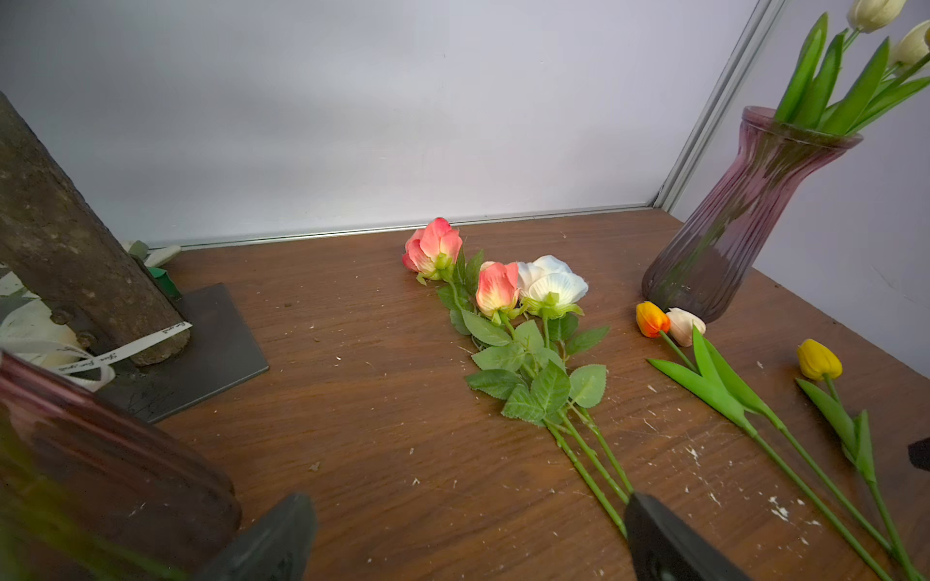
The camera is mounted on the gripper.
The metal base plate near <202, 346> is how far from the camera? approx. 304 mm
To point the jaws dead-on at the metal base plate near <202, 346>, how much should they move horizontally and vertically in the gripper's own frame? left 245 mm, down 74 mm
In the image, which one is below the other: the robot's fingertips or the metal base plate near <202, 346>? the robot's fingertips
